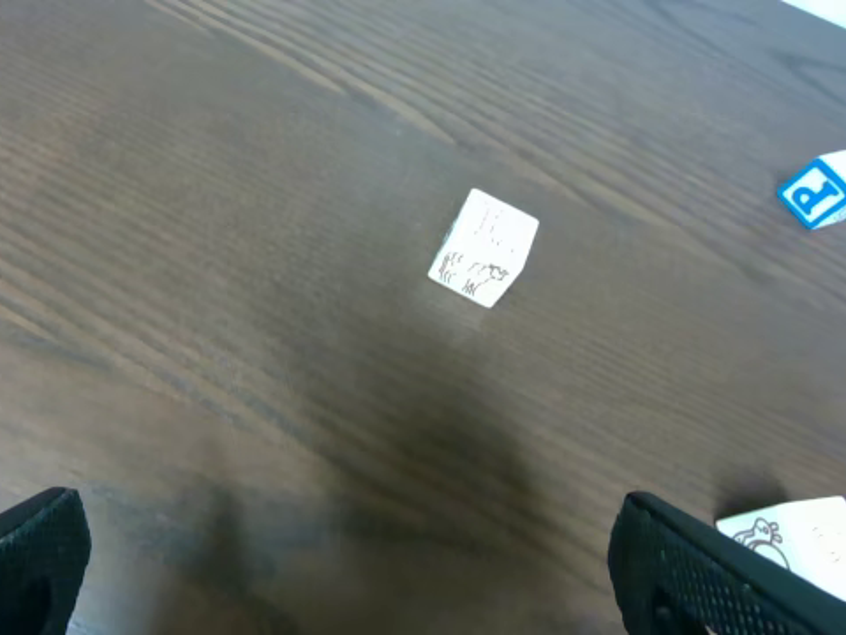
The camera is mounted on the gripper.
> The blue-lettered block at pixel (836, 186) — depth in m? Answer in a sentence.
It's 0.300 m away.
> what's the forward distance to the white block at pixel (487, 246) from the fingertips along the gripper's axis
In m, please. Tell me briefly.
Around 0.137 m forward.
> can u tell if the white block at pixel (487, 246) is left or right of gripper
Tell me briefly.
Right, no doubt.
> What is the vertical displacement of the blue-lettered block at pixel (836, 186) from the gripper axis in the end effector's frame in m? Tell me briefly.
Target offset 0.003 m up.
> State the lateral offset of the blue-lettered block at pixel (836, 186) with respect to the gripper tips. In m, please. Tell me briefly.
Approximately 0.261 m to the right.
